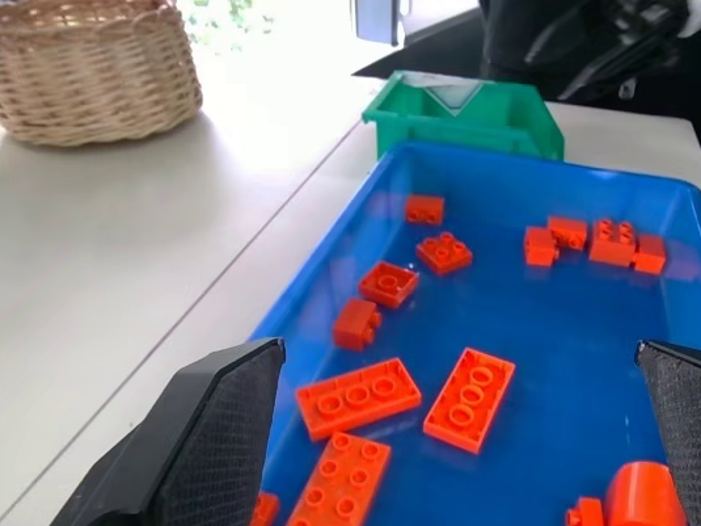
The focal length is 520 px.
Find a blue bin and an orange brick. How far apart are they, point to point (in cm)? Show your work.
Blue bin: at (459, 521), depth ≈ 22.8 cm
Orange brick: at (325, 524), depth ≈ 21.7 cm
Difference in the image plane ≈ 5.7 cm
Depth difference = 22.8 - 21.7 = 1.1 cm
Total distance = √(difference in the image plane² + depth difference²) = √(5.7² + 1.1²) = 5.8 cm
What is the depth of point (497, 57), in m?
0.72
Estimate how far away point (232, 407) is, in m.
0.08
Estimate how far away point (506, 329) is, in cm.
32.1
